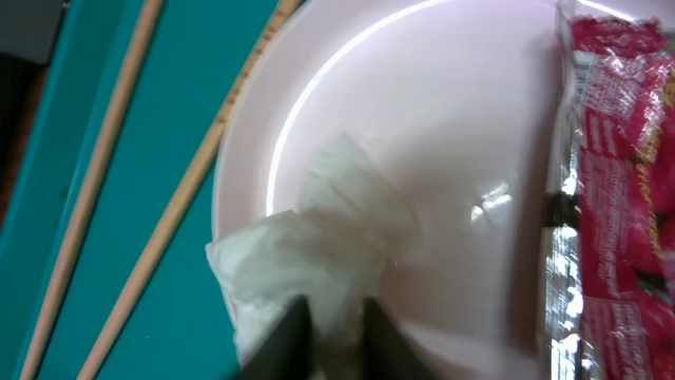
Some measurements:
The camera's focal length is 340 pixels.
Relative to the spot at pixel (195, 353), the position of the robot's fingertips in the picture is higher.
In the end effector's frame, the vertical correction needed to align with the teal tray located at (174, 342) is 5.4 centimeters down.
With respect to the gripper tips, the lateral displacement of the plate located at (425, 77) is 3.4 centimeters to the right.
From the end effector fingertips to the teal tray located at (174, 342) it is 9.7 centimeters.
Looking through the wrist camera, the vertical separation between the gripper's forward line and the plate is 5.6 centimeters up.
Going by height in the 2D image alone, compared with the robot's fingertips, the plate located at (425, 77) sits higher.
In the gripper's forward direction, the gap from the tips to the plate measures 6.3 centimeters.
